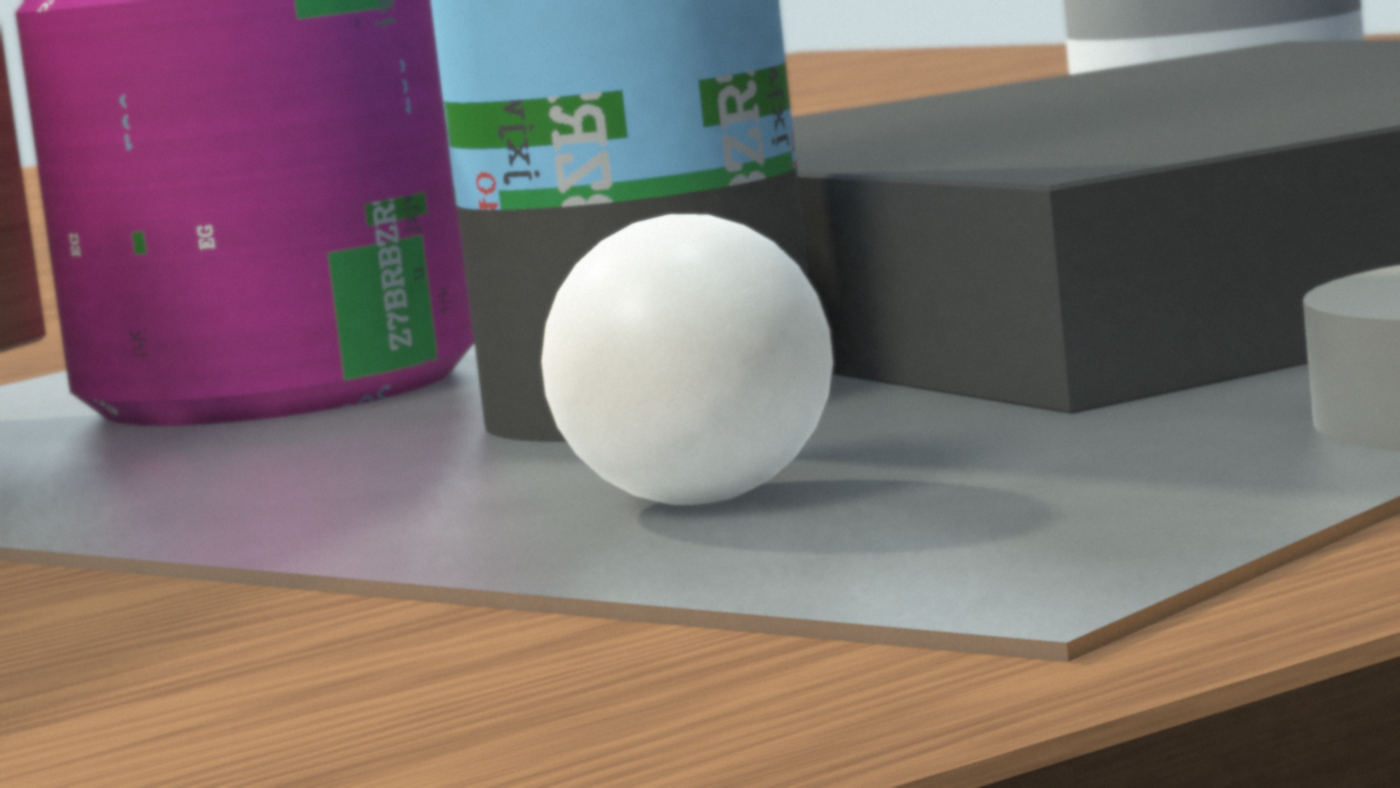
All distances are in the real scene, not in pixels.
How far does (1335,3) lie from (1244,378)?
29.5 centimetres

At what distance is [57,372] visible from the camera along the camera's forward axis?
717mm

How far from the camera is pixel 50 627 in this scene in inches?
17.54

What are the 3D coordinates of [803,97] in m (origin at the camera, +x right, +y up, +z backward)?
(0.043, 0.124, -1.323)

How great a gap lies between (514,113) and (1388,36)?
0.834m

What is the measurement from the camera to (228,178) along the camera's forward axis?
0.585 metres

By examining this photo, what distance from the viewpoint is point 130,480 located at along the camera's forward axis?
54.7 cm

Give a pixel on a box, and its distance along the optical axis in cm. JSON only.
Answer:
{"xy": [1102, 222], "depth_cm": 50.7}

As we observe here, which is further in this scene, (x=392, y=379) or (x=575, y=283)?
(x=392, y=379)

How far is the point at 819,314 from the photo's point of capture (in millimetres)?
462

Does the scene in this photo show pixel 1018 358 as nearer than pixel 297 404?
Yes

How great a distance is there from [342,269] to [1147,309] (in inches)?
6.35

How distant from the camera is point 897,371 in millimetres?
553

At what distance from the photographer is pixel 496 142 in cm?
53.2

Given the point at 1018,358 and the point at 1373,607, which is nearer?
the point at 1373,607

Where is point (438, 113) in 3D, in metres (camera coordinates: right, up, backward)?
(-0.051, 0.054, -0.614)

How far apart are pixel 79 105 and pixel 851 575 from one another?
23.9cm

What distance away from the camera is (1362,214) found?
20.94 inches
